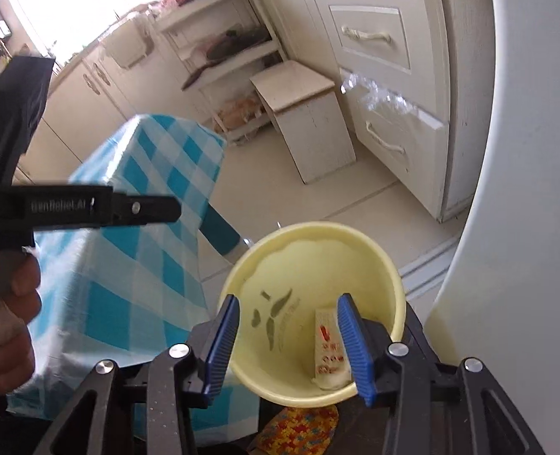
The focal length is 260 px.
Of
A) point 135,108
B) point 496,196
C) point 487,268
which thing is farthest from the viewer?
point 135,108

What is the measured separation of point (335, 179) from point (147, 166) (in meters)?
0.50

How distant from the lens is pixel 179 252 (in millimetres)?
410

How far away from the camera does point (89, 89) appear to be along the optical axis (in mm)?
828

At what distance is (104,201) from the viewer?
0.315 ft

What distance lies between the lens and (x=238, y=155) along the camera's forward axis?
3.269ft

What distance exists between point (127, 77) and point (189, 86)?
0.42 m

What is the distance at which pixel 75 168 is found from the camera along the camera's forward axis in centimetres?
105.8

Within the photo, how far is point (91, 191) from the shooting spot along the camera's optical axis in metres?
0.09

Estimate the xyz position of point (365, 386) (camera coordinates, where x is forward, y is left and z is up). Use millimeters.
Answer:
(64, -25, -47)

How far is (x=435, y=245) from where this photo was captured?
49.8 centimetres

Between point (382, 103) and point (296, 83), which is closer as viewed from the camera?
point (382, 103)

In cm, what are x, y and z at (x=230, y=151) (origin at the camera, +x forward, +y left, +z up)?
(103.8, 20.9, 31.6)

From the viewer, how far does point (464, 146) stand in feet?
1.05

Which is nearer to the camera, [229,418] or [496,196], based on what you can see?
[496,196]

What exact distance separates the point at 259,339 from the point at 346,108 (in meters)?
0.58

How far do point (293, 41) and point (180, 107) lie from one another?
2.086ft

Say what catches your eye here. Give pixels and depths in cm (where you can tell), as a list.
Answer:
- wrapper (329,348)
- colourful slipper (302,432): 33.3 cm
